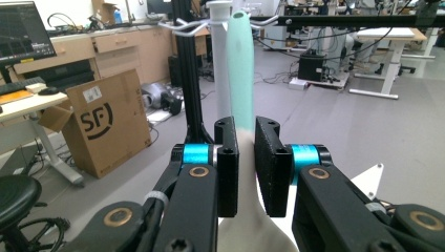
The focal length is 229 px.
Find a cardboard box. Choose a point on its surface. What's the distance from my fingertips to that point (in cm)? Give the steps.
Where the fingertips would meet: at (242, 140), depth ≈ 11.4 cm
Cardboard box: at (102, 123), depth ≈ 152.2 cm
Forward = object depth − fingertip depth = 152.2 − 11.4 = 140.8 cm
Right of the fingertips ≈ -81.7 cm
Down from the fingertips ≈ -2.6 cm
Distance = √(forward² + right² + down²) = √(140.8² + (-81.7)² + (-2.6)²) = 162.8 cm
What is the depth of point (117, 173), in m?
1.64
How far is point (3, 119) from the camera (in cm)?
108.1
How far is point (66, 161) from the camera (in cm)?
177.5
